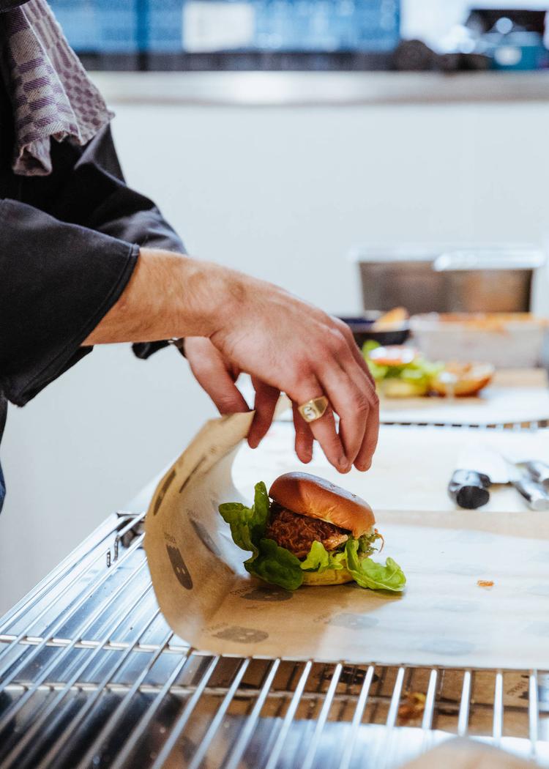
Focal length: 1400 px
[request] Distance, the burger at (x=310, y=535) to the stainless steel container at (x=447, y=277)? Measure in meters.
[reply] 1.13 metres.
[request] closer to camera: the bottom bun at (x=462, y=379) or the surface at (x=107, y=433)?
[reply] The bottom bun at (x=462, y=379).
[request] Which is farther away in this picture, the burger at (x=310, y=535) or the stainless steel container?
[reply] The stainless steel container.
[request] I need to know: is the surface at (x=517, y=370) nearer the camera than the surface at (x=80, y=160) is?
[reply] No.
